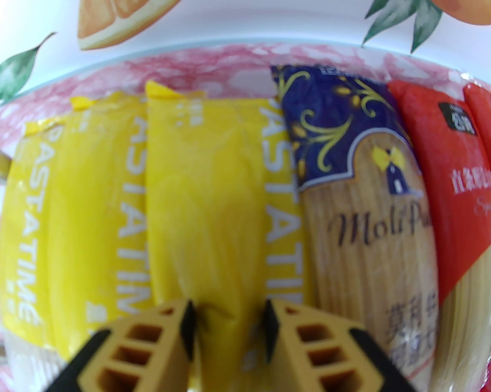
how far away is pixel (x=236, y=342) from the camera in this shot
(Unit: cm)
roughly 8.0 cm
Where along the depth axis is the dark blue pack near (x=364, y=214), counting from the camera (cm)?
roughly 9.0 cm
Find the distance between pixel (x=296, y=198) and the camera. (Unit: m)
roughly 0.103 m
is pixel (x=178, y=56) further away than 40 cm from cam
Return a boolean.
false
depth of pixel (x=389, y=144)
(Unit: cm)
roughly 9.7 cm
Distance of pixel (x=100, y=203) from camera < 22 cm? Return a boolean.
true
